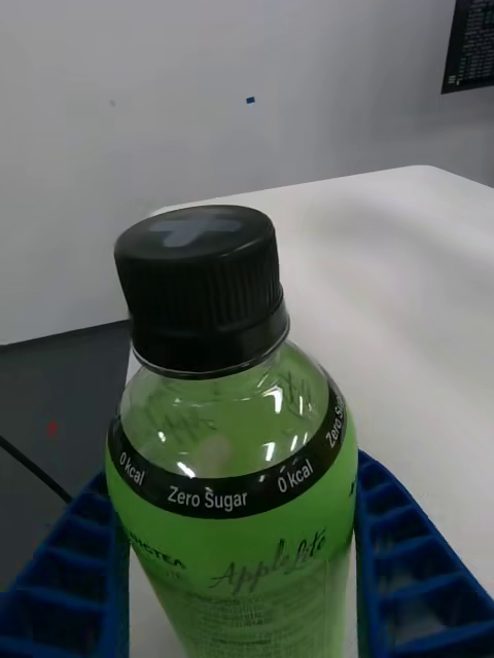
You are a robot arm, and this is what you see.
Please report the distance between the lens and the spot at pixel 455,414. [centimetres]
29.2 centimetres
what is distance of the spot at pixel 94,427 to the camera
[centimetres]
135.2 centimetres
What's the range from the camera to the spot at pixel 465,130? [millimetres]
1678 millimetres
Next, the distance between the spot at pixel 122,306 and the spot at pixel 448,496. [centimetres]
172.9 centimetres
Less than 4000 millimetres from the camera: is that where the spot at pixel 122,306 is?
yes
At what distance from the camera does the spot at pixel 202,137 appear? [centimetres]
150.8 centimetres
